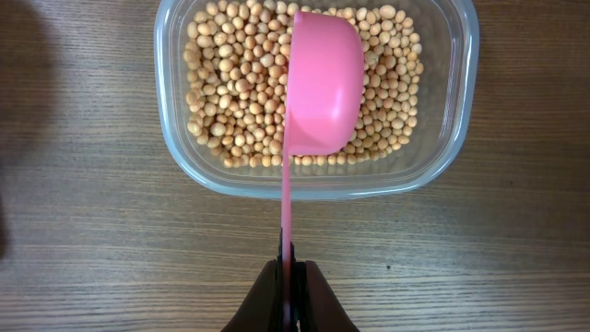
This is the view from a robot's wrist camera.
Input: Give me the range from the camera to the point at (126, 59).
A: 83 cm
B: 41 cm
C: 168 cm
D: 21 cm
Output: D: 21 cm
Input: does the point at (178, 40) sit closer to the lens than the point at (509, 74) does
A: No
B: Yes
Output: B: Yes
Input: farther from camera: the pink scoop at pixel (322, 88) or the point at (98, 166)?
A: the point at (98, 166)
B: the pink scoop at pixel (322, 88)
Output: A: the point at (98, 166)
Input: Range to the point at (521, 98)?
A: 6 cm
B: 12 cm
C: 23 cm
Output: C: 23 cm
